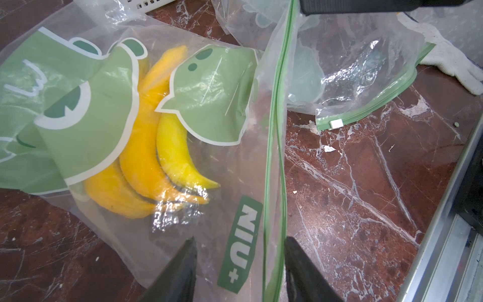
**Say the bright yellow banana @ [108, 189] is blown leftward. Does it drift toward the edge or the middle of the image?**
the edge

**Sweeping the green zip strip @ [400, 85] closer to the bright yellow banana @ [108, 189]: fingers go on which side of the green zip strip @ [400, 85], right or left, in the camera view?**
right

